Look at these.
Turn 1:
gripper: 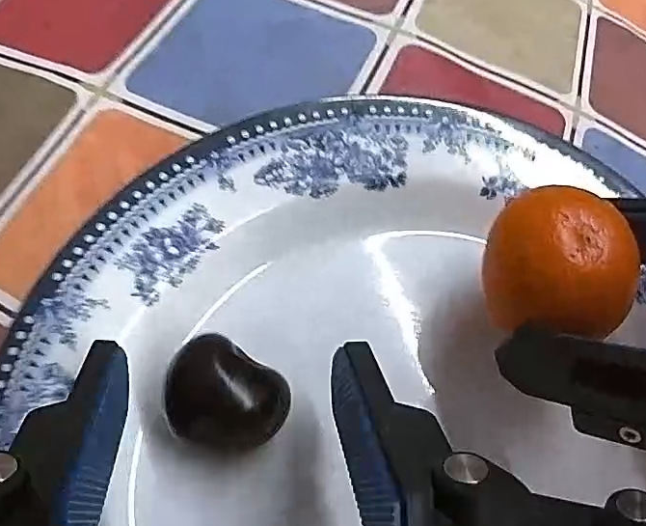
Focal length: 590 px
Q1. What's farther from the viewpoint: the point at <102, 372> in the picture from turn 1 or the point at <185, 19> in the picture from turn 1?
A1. The point at <185, 19> in the picture from turn 1.

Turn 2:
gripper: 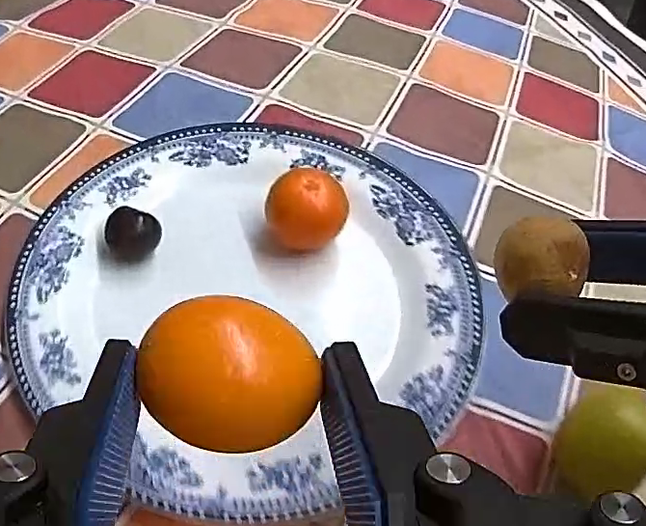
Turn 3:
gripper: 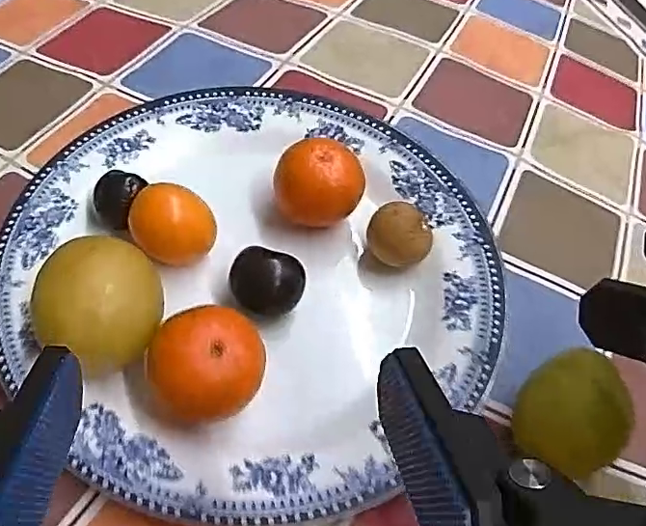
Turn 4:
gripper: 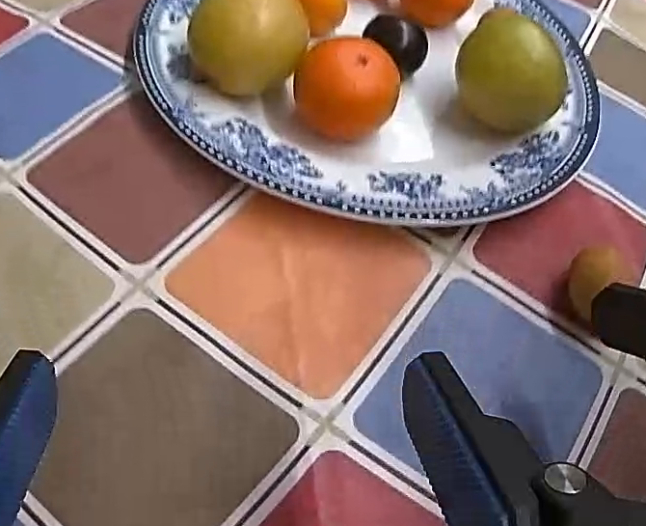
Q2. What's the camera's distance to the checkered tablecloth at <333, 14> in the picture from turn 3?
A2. 38.9 cm.

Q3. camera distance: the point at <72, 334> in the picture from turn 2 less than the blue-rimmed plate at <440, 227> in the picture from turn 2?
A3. Yes.

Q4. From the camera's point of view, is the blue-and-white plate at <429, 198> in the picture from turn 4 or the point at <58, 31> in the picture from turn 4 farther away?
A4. The point at <58, 31> in the picture from turn 4.

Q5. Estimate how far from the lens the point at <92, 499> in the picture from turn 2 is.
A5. 7.5 cm.

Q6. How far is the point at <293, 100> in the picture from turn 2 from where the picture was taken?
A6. 37.4 cm.

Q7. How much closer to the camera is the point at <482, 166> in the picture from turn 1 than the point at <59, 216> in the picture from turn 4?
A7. 2.6 cm.

